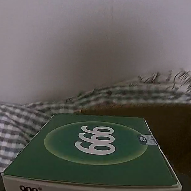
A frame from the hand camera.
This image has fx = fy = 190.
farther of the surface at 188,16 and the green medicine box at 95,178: the surface at 188,16
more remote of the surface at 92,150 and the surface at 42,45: the surface at 42,45
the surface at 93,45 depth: 421 mm
